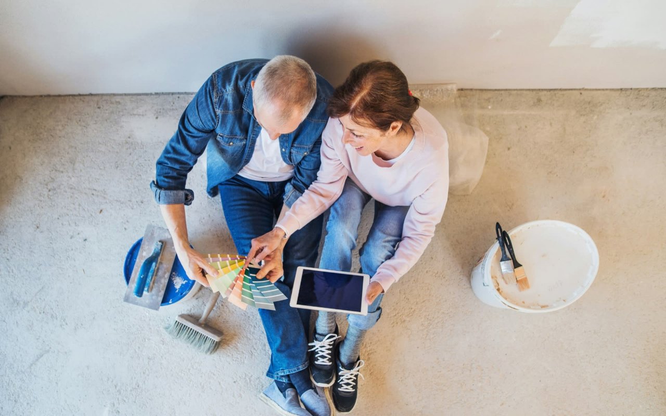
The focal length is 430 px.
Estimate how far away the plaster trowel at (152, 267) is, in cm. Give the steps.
Edges: (164, 228), (140, 306)
Physical size across the line of sight ≈ 28.7 cm
Size in the image = √((164 - 140)² + (306 - 228)²) = 82 px
Depth = focal length · physical size / size in the image = 430 · 28.7 / 82 = 150.5 cm
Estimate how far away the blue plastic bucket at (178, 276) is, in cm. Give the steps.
Edges: (127, 252), (193, 296)
Physical size across the line of sight ≈ 28.4 cm
Size in the image = √((193 - 127)² + (296 - 252)²) = 79 px
Depth = focal length · physical size / size in the image = 430 · 28.4 / 79 = 154.6 cm
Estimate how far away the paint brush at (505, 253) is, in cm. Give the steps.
Edges: (499, 223), (507, 284)
Physical size across the line of sight ≈ 19.9 cm
Size in the image = √((507 - 499)² + (284 - 223)²) = 62 px
Depth = focal length · physical size / size in the image = 430 · 19.9 / 62 = 138.0 cm
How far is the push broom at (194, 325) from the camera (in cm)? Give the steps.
Edges: (212, 293), (212, 352)
Physical size across the line of sight ≈ 21.3 cm
Size in the image = 352 - 293 = 59 px
Depth = focal length · physical size / size in the image = 430 · 21.3 / 59 = 155.2 cm
